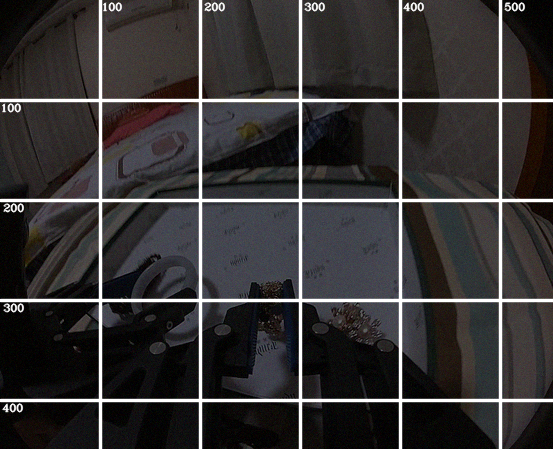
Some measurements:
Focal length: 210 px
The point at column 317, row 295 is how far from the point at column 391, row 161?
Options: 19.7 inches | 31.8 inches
31.8 inches

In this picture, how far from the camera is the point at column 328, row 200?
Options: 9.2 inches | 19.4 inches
9.2 inches

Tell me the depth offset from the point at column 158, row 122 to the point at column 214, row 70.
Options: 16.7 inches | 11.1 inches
11.1 inches

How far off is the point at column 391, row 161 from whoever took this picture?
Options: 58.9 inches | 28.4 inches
28.4 inches

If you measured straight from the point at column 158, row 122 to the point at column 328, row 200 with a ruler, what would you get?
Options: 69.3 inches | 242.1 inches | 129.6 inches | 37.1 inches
69.3 inches

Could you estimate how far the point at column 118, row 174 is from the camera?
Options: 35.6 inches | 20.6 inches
20.6 inches

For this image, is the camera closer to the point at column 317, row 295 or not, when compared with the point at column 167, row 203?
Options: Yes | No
Yes

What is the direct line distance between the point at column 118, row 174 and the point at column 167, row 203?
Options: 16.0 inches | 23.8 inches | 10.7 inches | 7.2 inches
16.0 inches

